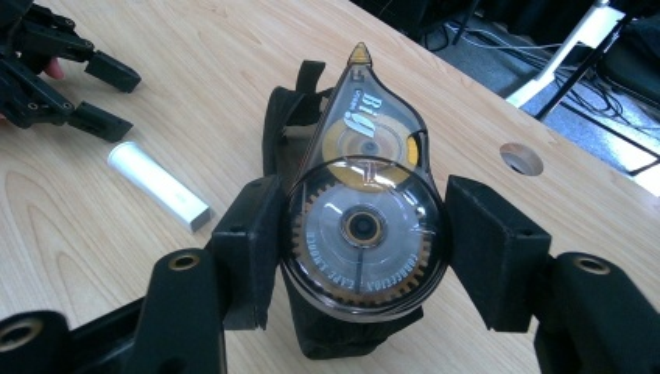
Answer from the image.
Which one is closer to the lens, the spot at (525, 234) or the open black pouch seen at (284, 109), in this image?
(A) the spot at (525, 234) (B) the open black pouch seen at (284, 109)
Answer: (A) the spot at (525, 234)
